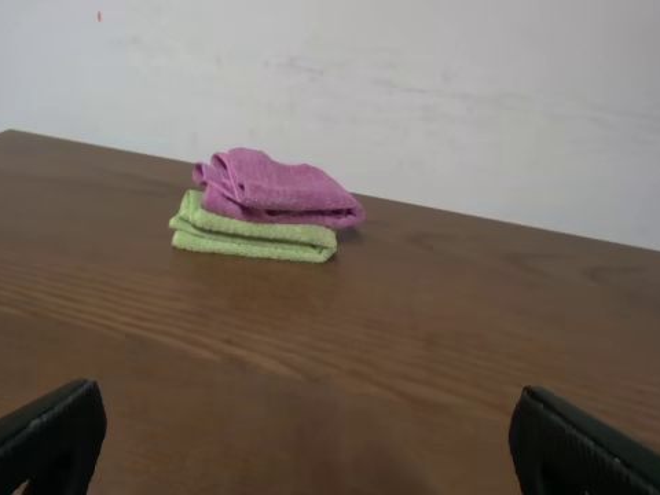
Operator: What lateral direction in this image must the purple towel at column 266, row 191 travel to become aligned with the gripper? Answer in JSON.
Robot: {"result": "right"}
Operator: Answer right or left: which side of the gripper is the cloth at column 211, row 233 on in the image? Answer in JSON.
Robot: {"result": "left"}
